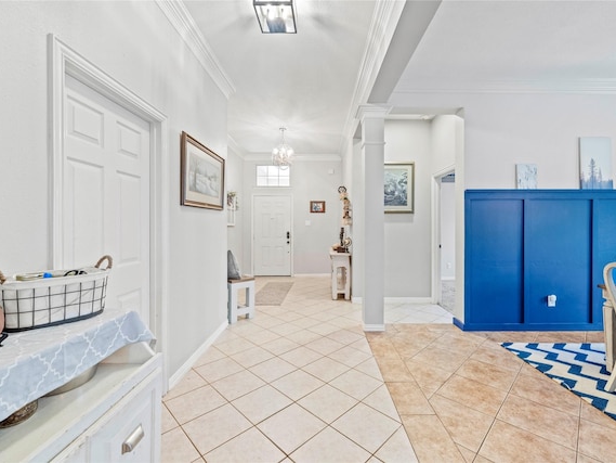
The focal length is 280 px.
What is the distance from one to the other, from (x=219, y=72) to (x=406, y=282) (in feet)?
11.7

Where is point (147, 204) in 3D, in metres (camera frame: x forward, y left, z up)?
(1.92, 1.06, 0.18)

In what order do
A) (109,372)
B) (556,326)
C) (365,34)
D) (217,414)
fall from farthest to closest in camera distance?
(556,326) > (365,34) > (217,414) > (109,372)

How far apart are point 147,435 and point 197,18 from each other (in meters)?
2.60

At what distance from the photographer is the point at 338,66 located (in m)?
2.75

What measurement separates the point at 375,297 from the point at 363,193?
3.81 feet

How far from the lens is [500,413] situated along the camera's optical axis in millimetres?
1627

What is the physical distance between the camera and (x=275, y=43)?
244 centimetres

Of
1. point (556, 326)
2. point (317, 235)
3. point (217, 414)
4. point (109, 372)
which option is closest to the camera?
point (109, 372)

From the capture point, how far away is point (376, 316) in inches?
118

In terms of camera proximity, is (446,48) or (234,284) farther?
(234,284)

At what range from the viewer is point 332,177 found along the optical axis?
6376 mm

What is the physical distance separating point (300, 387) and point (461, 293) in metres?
2.12

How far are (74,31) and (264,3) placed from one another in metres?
1.17

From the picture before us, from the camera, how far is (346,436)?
149cm

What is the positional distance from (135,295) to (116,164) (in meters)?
0.80

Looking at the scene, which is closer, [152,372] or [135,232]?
[152,372]

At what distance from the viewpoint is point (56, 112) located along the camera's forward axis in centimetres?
116

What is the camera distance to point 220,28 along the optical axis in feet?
7.42

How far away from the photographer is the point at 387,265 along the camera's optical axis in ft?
13.4

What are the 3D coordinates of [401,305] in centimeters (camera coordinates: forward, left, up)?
(397, -137, -108)

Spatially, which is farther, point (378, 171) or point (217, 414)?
point (378, 171)

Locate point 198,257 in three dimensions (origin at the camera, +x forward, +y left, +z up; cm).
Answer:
(251, 95, -23)
